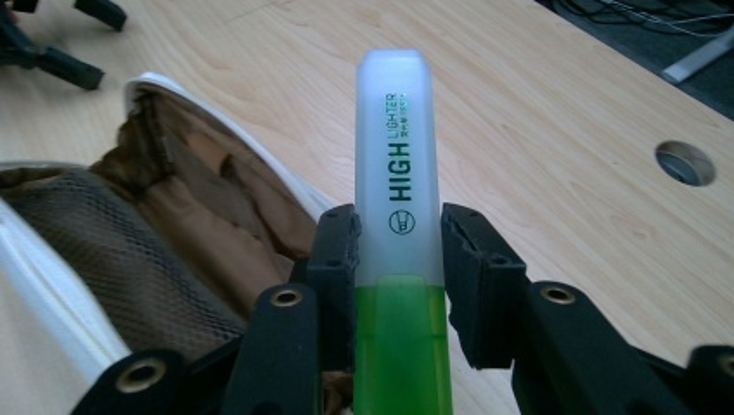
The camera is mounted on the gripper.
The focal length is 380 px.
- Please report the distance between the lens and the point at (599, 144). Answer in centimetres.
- Approx. 32.8 centimeters.
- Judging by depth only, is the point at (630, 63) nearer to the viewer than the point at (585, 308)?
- No.
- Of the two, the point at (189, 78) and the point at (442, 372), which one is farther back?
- The point at (189, 78).
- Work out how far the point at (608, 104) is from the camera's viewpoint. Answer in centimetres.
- Approx. 35.4 centimeters.
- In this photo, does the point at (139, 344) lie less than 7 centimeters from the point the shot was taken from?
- No.
